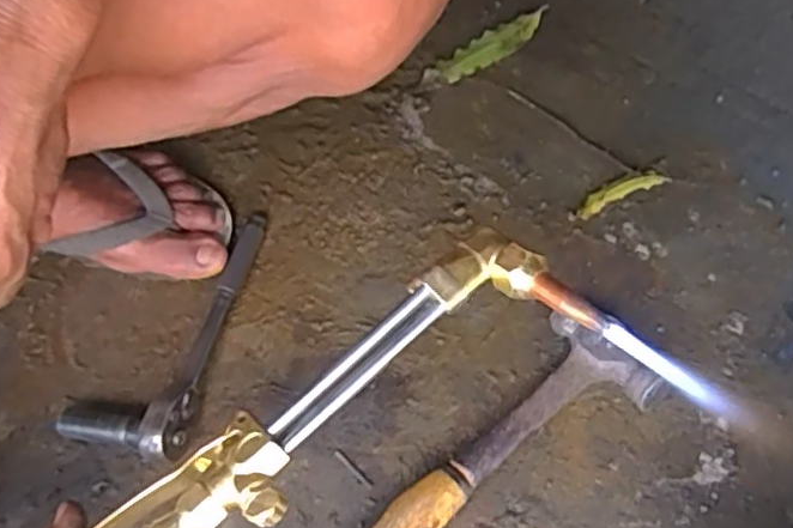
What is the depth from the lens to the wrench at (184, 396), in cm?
52.9
